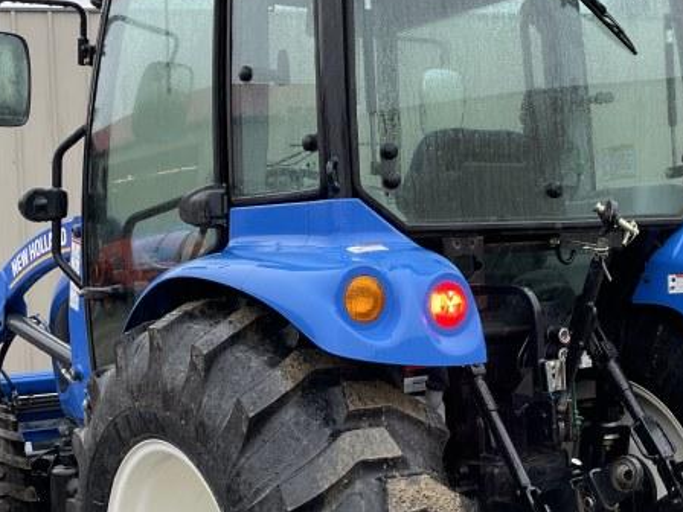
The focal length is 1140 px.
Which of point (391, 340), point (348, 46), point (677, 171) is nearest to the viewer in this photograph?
point (391, 340)

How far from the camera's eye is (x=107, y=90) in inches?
138

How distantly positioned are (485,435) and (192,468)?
2.29 ft

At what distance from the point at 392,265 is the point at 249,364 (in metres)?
0.33

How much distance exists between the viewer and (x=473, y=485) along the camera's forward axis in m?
2.67

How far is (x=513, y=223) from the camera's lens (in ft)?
8.76

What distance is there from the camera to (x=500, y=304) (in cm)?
274

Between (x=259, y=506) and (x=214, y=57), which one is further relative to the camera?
(x=214, y=57)

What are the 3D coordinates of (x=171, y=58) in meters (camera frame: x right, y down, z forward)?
(-0.44, -0.52, 3.15)

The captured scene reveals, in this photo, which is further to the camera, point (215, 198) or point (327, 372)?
point (215, 198)

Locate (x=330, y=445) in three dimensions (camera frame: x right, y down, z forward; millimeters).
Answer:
(-20, 348, 2080)

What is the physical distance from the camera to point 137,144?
3328mm

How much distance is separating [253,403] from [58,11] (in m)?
6.14

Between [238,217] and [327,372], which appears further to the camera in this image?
[238,217]

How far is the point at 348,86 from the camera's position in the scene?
8.10ft

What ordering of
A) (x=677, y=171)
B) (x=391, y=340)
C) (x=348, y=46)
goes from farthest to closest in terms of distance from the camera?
(x=677, y=171)
(x=348, y=46)
(x=391, y=340)

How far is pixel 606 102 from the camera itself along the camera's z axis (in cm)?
290

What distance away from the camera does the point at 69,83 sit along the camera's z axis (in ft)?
25.5

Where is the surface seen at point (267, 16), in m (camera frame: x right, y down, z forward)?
(-0.16, -0.55, 2.70)

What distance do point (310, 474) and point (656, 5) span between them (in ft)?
5.60

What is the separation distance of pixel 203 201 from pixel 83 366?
134cm

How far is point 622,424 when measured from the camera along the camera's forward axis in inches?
111

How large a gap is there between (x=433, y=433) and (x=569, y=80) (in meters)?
1.09
